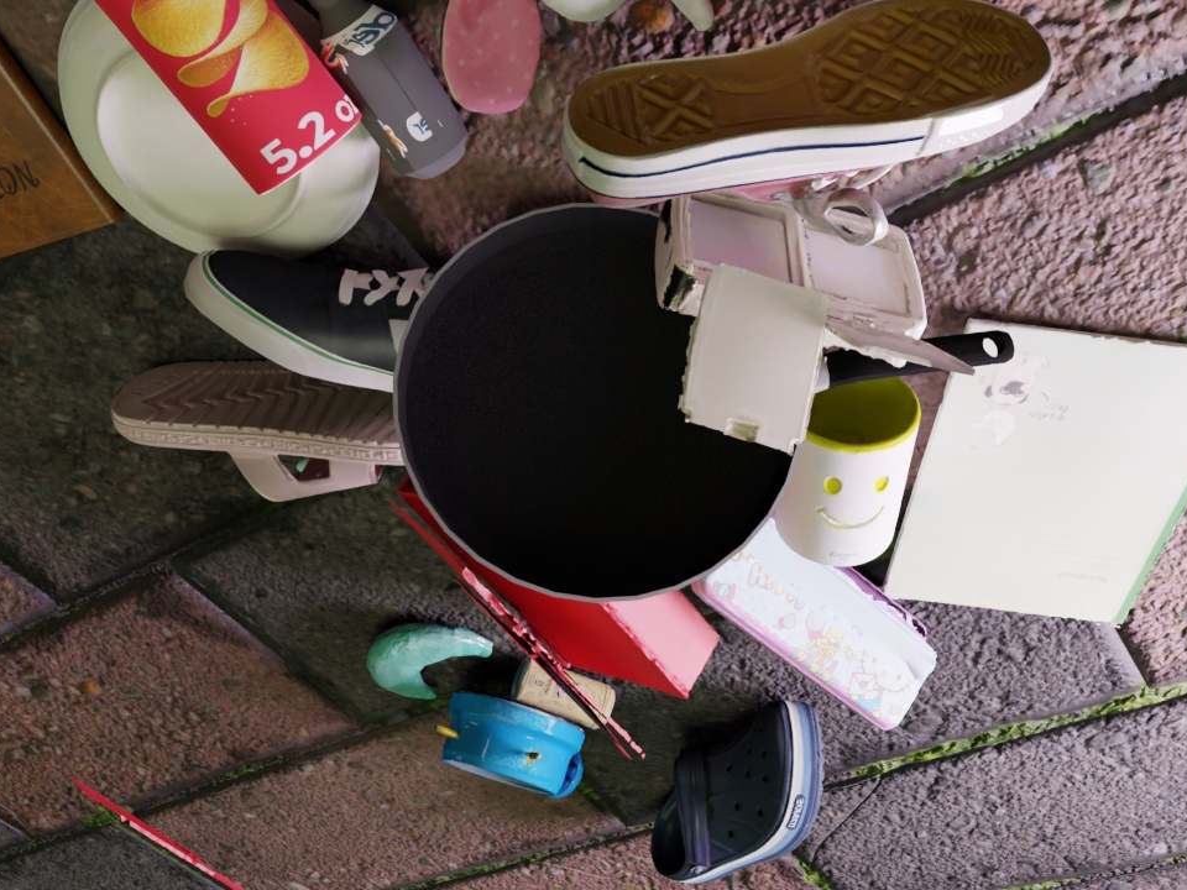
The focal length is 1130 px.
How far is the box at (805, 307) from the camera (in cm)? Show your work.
Endpoints: (685, 367), (973, 369)
Actual size: about 14.4 cm
Size in the image = sqrt((973 - 685)^2 + (369 - 367)^2) = 288 px
Depth = focal length * actual size / size in the image = 1130 * 14.4 / 288 = 56.5 cm
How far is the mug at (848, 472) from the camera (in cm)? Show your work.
Endpoints: (878, 379), (833, 567)
Actual size: about 12.3 cm
Size in the image = sqrt((878 - 833)^2 + (567 - 379)^2) = 193 px
Depth = focal length * actual size / size in the image = 1130 * 12.3 / 193 = 72.0 cm
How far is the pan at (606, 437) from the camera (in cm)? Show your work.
Endpoints: (481, 237), (681, 590)
Actual size: about 23.0 cm
Size in the image = sqrt((681 - 481)^2 + (590 - 237)^2) = 406 px
Depth = focal length * actual size / size in the image = 1130 * 23.0 / 406 = 64.0 cm
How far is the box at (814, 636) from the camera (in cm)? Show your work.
Endpoints: (723, 562), (915, 700)
Actual size: about 17.0 cm
Size in the image = sqrt((915 - 723)^2 + (700 - 562)^2) = 236 px
Depth = focal length * actual size / size in the image = 1130 * 17.0 / 236 = 81.4 cm
